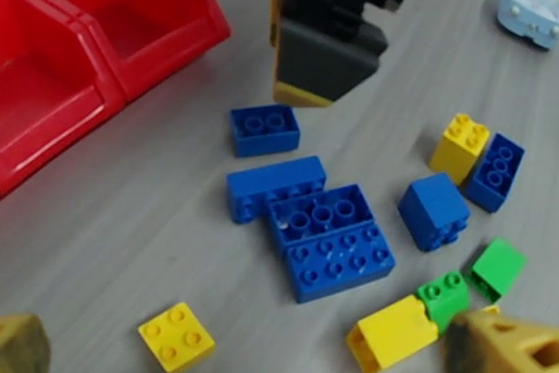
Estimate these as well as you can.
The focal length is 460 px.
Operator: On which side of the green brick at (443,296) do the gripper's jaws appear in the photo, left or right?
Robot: left
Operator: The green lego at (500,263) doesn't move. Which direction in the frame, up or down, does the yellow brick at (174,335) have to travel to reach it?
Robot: up
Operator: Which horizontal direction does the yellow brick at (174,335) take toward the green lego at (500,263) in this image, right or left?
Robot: right
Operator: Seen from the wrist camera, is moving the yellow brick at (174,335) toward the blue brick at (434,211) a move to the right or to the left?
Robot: right
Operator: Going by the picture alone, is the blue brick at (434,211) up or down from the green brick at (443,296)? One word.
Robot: up
